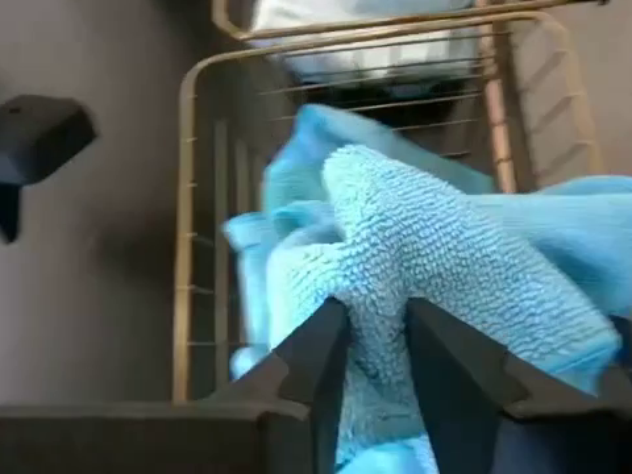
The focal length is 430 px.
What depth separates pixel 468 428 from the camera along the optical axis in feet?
0.221

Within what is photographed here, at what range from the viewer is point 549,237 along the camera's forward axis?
0.132 metres

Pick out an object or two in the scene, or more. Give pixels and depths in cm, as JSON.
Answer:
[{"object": "turquoise towel", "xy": [466, 250], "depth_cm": 11.2}]

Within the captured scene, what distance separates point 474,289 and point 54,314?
0.360 meters

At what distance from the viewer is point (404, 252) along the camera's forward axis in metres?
0.110

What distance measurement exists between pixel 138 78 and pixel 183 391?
0.326 m

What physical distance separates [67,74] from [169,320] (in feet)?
0.890

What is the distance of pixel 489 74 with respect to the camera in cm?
34.5

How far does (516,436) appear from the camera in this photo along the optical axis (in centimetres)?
5.3

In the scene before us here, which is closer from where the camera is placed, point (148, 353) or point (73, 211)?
point (148, 353)

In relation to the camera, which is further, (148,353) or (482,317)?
(148,353)

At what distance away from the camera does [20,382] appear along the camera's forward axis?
0.349 m

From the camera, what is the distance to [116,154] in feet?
1.298

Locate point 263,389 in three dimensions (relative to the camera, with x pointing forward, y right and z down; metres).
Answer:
(0.062, -0.007, 0.022)

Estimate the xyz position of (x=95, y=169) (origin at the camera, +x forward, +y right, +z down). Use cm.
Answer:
(39.5, -19.9, -6.1)

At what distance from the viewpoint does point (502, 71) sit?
1.122 feet

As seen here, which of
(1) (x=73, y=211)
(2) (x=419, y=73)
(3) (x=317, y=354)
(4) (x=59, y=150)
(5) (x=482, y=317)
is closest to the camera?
(3) (x=317, y=354)

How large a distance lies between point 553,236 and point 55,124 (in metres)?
0.241
